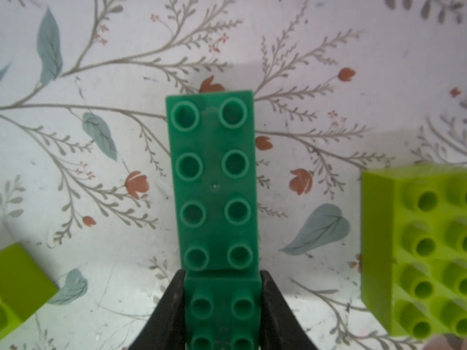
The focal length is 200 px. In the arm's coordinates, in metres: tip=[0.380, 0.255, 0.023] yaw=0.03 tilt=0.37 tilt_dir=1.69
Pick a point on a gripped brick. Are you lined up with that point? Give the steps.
Gripped brick: at (223, 305)
Where the gripper would land: (224, 283)
Offset right in the image: about 0.000 m
Offset up in the image: about 0.002 m
Image right, in the arm's axes = (cos(yaw), sin(yaw)) = (cos(0.03), sin(0.03)) = (1.000, 0.030)
Image up, in the arm's axes = (-sin(yaw), cos(yaw)) = (-0.030, 1.000)
Move = offset right * image right + offset up * image up = 0.000 * (1.000, 0.030) + 0.002 * (-0.030, 1.000) = (0.000, 0.002) m
Goal = tip + move = (0.380, 0.255) + (0.000, 0.002) = (0.380, 0.257) m
Distance to move = sqrt(0.000^2 + 0.002^2) = 0.002 m
Lined up (within 0.02 m)? 0.002 < 0.02, so yes
